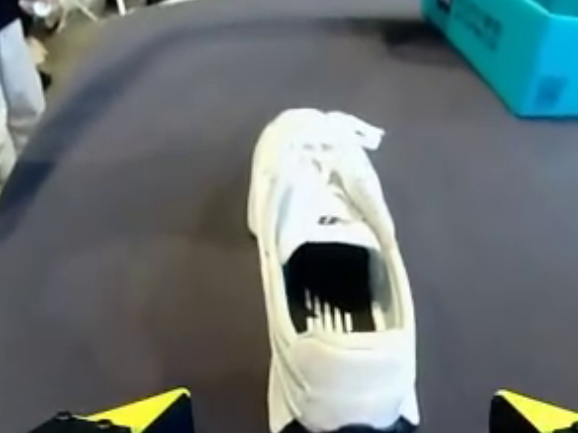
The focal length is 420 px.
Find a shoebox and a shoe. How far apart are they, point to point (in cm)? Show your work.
Shoebox: pixel (551, 38), depth ≈ 37.5 cm
Shoe: pixel (319, 220), depth ≈ 22.7 cm
Gap across the image ≈ 32.1 cm
Depth gap = 37.5 - 22.7 = 14.8 cm
Distance = √(gap across the image² + depth gap²) = √(32.1² + 14.8²) = 35.3 cm
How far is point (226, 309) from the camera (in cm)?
29.9
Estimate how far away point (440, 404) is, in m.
0.256
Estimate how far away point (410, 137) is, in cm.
42.8
